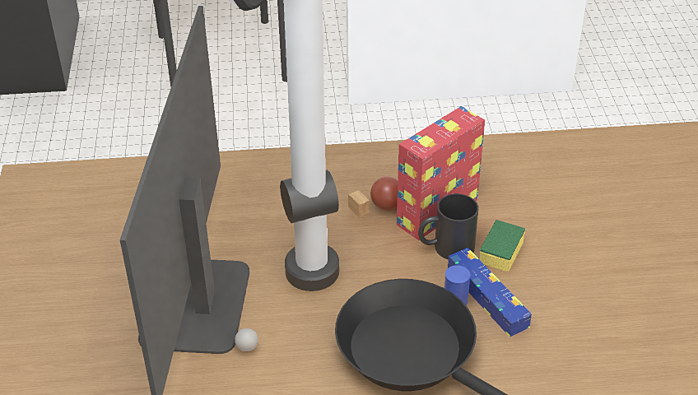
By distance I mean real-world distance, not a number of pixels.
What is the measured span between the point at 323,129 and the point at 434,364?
0.440 metres

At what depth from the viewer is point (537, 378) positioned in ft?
5.972

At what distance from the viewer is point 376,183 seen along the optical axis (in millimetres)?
2106

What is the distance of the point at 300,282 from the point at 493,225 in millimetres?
384

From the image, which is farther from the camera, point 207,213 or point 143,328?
point 207,213

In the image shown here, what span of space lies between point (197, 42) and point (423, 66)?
1.800 m

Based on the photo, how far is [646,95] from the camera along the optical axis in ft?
12.056

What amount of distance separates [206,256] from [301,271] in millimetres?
190

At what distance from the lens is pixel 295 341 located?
6.178 feet

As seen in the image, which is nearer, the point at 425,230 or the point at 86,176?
the point at 425,230

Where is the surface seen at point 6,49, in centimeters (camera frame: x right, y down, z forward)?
(-112.9, -48.7, 358.0)

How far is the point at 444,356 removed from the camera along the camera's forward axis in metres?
1.851

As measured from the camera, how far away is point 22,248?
6.760 feet

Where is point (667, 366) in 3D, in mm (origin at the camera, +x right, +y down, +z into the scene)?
(537, 286, 1837)

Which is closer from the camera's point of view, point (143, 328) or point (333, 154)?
point (143, 328)

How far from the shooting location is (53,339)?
189.1 cm

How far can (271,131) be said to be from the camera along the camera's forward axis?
3541 mm

